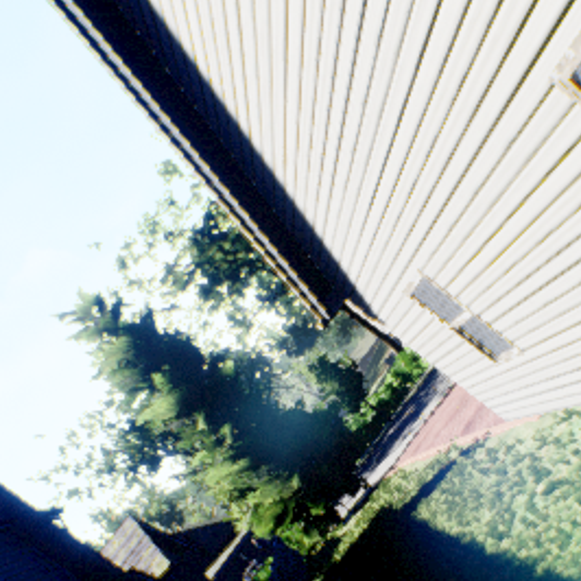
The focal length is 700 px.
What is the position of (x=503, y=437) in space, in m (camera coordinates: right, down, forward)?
(3.28, 2.26, 10.23)

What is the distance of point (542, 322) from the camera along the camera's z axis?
6.96m

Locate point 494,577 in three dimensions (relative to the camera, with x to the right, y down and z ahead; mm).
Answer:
(1865, 2617, 5868)

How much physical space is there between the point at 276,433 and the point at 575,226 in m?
24.7

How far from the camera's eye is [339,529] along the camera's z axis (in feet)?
81.7

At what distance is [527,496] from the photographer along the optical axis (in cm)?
714

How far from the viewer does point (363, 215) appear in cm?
801

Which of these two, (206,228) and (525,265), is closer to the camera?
(525,265)

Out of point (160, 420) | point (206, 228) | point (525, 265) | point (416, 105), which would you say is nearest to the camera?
point (416, 105)

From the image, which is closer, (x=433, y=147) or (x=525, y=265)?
(x=433, y=147)

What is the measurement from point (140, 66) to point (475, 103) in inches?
179

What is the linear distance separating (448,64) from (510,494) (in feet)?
16.3

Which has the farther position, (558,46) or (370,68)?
(370,68)

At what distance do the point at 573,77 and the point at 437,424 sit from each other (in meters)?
15.5

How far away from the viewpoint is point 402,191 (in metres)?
6.86

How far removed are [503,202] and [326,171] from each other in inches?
97.1

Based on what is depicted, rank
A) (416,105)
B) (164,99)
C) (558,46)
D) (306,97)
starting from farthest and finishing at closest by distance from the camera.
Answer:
(164,99) > (306,97) > (416,105) > (558,46)

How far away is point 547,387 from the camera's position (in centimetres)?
834

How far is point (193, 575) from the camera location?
24834mm

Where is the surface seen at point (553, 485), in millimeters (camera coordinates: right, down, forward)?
(2661, 1959, 6580)

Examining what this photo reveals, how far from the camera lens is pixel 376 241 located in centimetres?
837

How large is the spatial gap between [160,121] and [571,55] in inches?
220

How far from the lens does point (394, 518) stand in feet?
43.6
